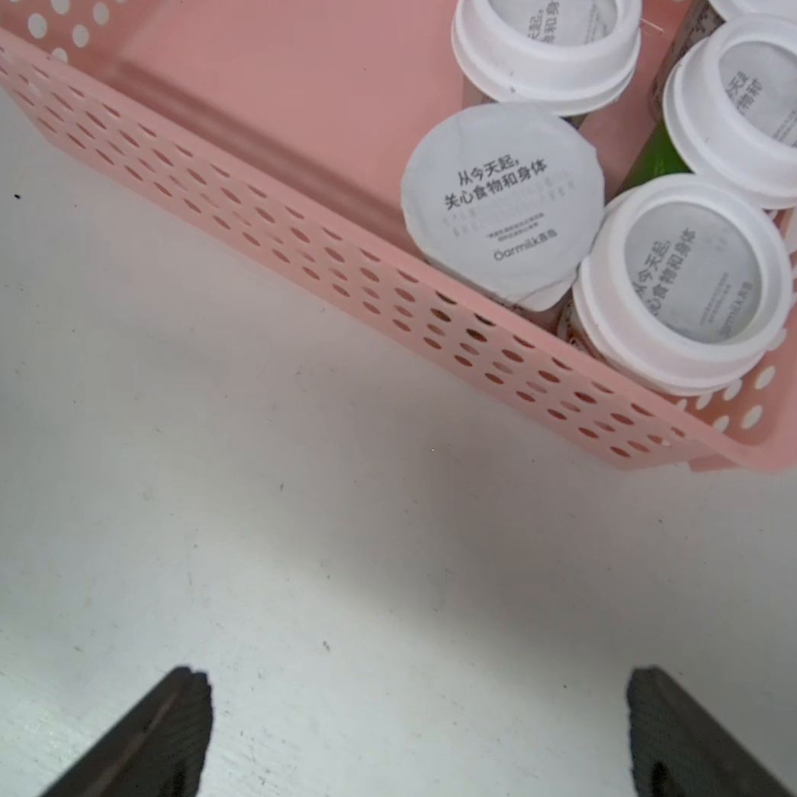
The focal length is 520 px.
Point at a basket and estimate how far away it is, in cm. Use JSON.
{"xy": [247, 79], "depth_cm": 26.6}
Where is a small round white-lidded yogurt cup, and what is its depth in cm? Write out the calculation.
Location: (681, 293)
Edges: (594, 242), (778, 330)
Apparent span = √((778 - 594)² + (330 - 242)²) = 204 px
Physical span ≈ 6.3 cm
Distance from the camera = focal length × physical span / apparent span = 520 × 6.3 / 204 = 16.1 cm
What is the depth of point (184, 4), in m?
0.274
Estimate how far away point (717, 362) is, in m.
0.161
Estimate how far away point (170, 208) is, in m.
0.240
